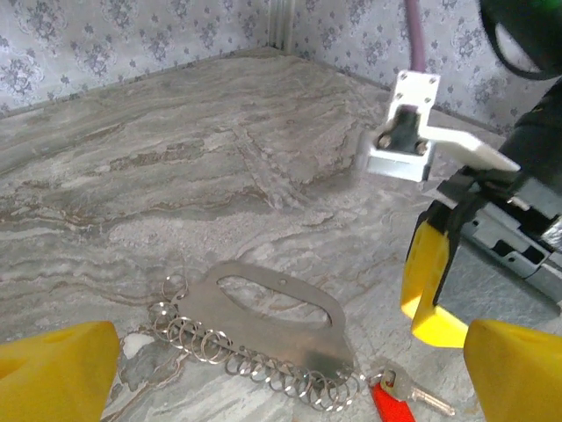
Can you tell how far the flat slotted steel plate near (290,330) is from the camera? 27.4 cm.
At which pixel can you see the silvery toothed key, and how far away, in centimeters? (428,402), 24.2 cm
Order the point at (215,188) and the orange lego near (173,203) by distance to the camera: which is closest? Not in view.
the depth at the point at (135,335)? 26.0 cm.
